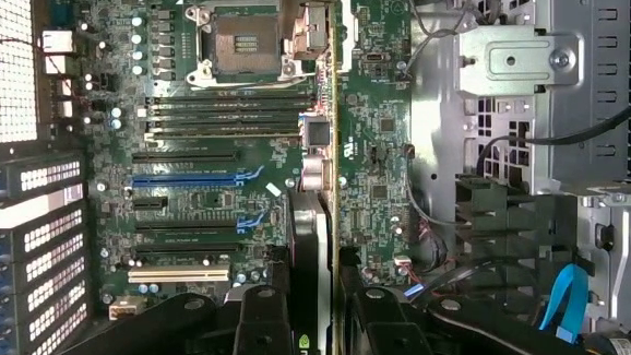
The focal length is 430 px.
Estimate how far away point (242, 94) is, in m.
0.37
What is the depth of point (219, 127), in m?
0.37
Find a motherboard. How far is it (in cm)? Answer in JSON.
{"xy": [200, 142], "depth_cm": 37.2}
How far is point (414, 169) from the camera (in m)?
0.40
